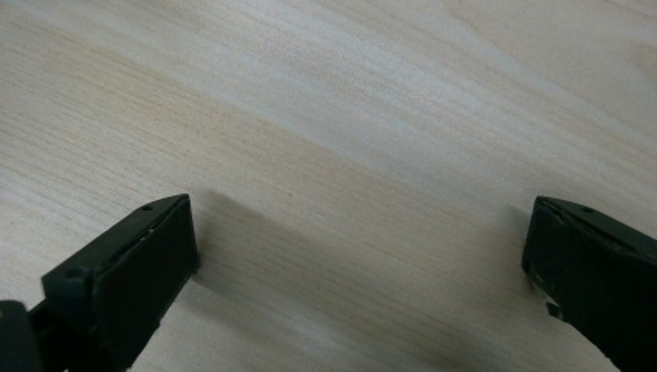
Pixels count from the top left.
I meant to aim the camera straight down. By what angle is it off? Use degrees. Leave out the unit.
2

